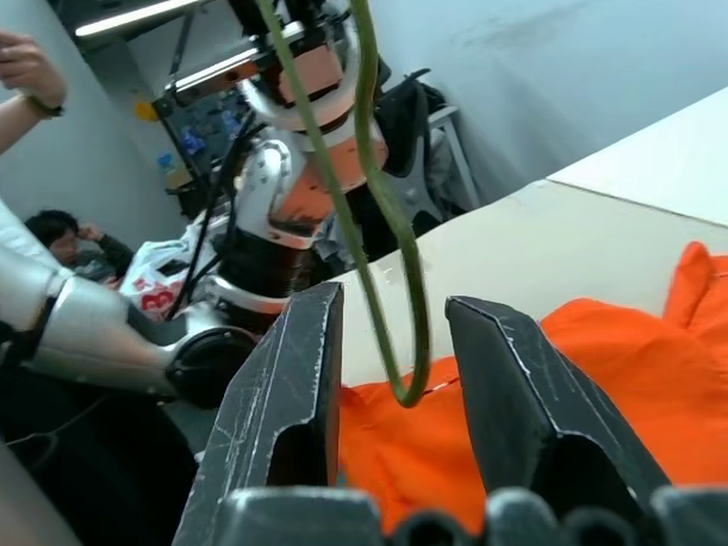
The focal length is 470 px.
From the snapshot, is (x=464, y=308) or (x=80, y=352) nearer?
(x=464, y=308)

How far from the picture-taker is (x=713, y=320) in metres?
0.285

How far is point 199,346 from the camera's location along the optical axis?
0.306m

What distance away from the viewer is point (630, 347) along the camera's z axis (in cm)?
28.2

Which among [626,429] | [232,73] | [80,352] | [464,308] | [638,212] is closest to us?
[626,429]

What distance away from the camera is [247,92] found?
228 millimetres

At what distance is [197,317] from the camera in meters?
0.322

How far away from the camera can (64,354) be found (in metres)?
0.288

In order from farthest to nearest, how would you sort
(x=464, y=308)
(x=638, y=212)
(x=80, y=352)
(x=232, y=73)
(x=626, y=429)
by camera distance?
(x=638, y=212), (x=80, y=352), (x=232, y=73), (x=464, y=308), (x=626, y=429)

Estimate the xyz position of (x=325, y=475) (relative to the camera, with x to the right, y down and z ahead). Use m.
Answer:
(-0.005, 0.027, 0.063)

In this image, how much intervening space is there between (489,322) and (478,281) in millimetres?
441

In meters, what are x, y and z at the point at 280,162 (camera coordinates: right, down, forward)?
(-0.052, -0.068, 0.291)

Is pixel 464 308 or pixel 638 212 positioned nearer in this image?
pixel 464 308

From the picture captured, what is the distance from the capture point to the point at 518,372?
0.068m

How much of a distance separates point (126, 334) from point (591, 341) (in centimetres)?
30.1

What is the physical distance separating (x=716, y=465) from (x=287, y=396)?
0.808 feet

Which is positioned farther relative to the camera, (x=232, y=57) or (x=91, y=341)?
(x=91, y=341)

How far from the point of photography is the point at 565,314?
1.150 feet

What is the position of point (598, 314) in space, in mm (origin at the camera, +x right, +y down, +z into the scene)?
(164, 29, 328)

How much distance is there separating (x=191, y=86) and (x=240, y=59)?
0.082ft

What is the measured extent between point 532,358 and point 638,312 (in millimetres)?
285

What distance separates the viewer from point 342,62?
0.217 meters

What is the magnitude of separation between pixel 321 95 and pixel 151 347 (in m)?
0.199
